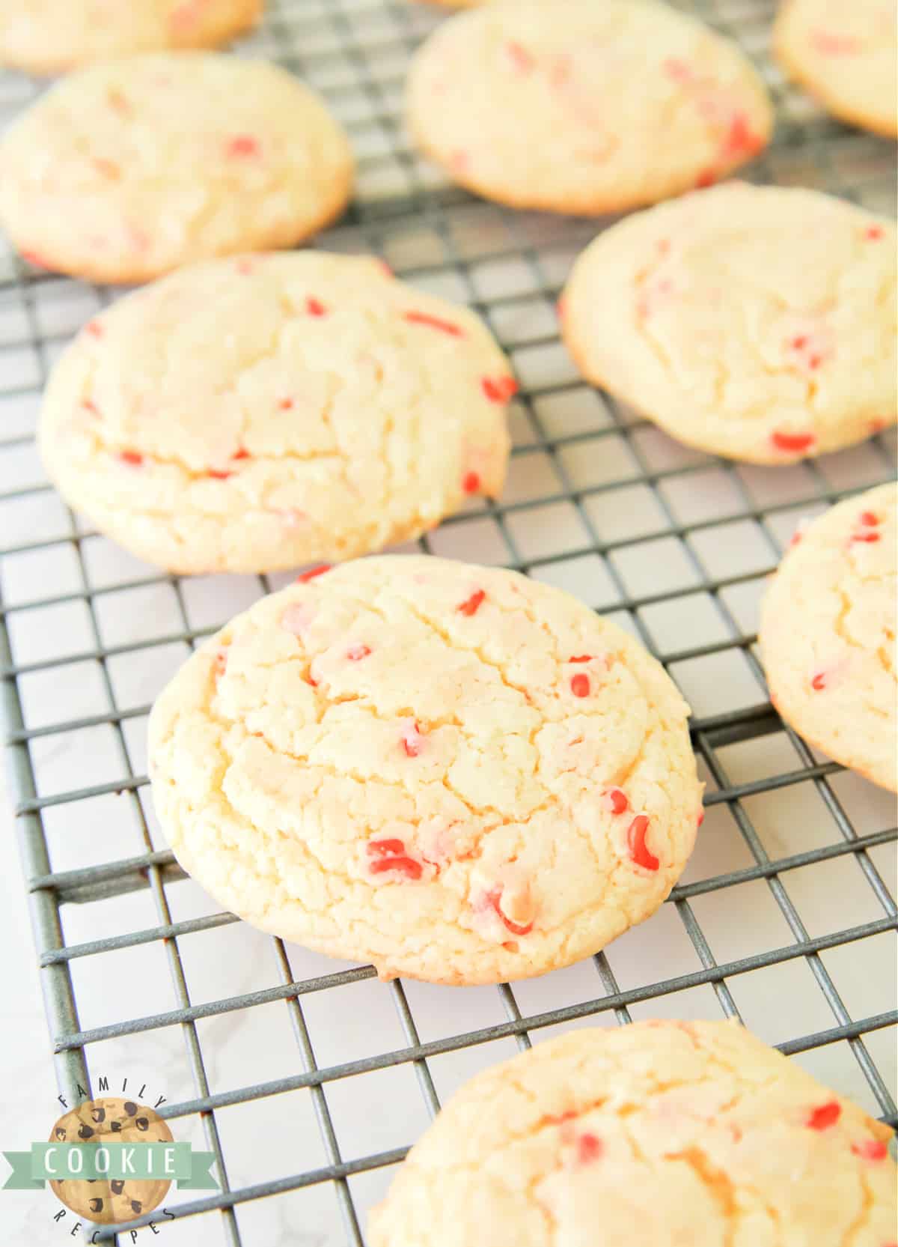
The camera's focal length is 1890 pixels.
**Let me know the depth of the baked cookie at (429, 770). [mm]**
227 millimetres

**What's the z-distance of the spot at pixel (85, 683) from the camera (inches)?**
10.4 inches

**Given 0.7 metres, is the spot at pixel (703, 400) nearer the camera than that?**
Yes

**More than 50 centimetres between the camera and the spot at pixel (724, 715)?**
No

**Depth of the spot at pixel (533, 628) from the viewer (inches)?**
9.5 inches

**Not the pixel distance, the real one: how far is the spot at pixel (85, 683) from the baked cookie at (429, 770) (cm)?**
6.2 centimetres

